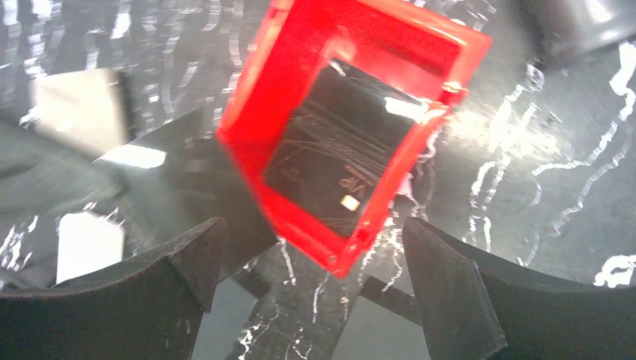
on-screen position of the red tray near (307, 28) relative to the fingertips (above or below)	Above.
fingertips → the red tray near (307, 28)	0.145 m.
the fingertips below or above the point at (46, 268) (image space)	Above.
